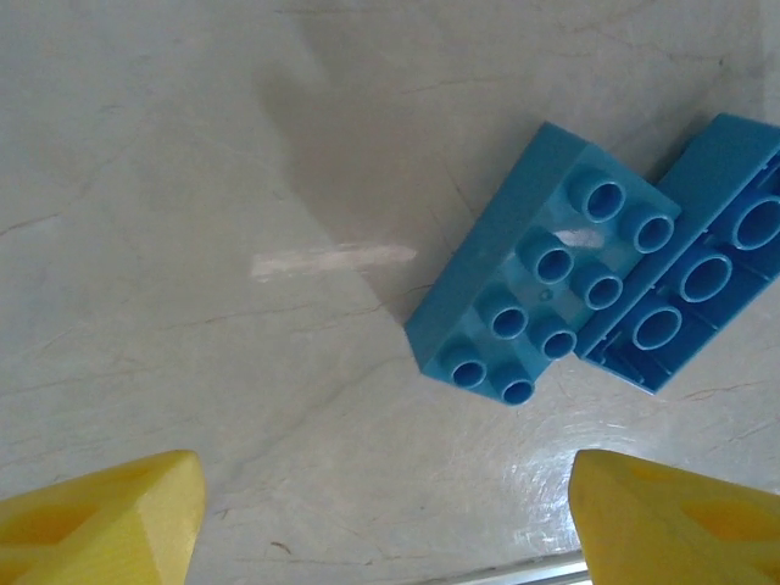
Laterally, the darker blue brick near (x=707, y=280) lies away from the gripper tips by 8 centimetres to the right.
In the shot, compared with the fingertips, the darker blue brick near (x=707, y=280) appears higher.
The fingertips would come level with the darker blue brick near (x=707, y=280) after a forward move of 4 centimetres.
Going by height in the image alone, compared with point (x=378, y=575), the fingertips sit higher.
